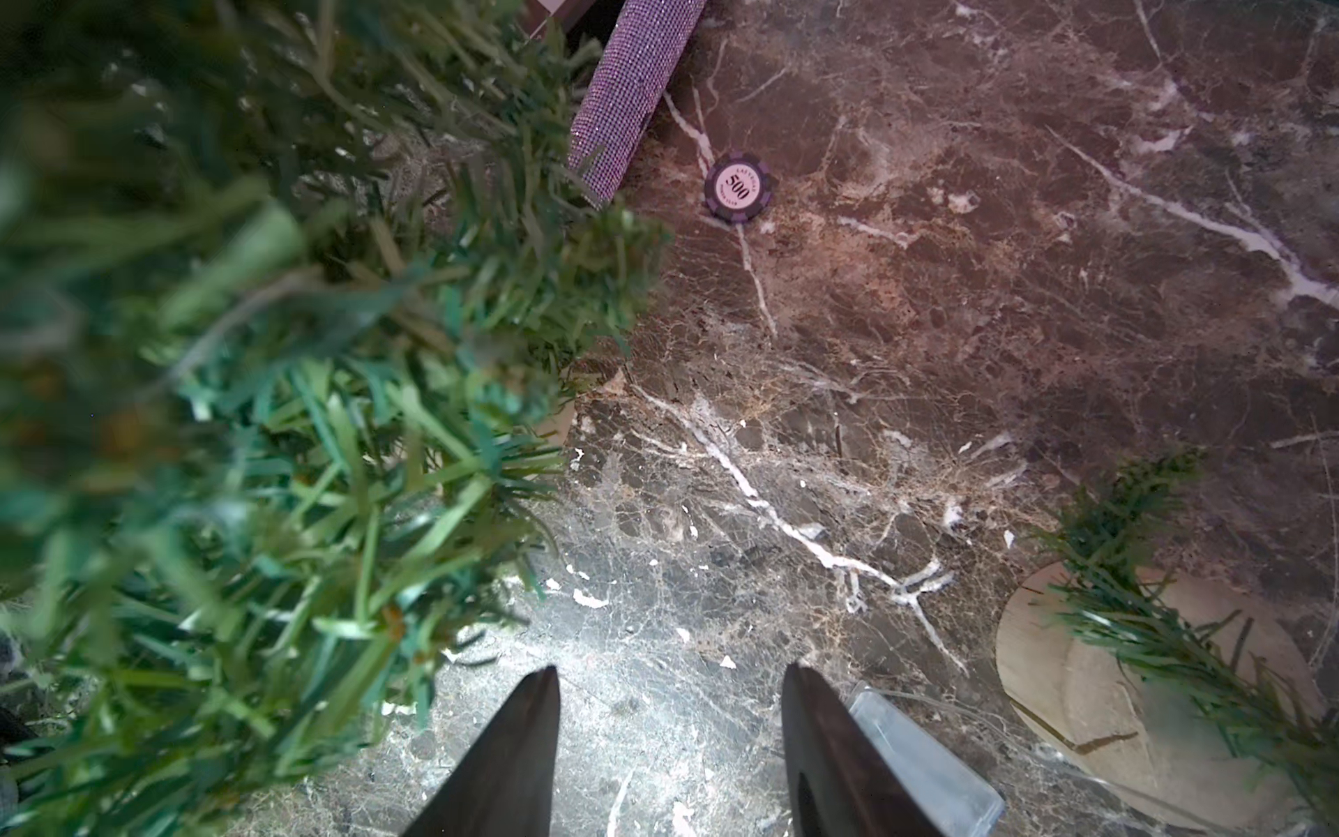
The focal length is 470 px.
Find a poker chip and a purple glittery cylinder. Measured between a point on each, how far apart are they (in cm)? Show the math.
Poker chip: pixel (736, 190), depth ≈ 28.3 cm
Purple glittery cylinder: pixel (653, 27), depth ≈ 26.8 cm
Difference in the image plane ≈ 9.4 cm
Depth difference = 28.3 - 26.8 = 1.5 cm
Straight-line distance = √(difference in the image plane² + depth difference²) = √(9.4² + 1.5²) = 9.5 cm
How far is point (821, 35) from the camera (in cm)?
28.9
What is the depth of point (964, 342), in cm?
26.3
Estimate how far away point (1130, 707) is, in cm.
19.3
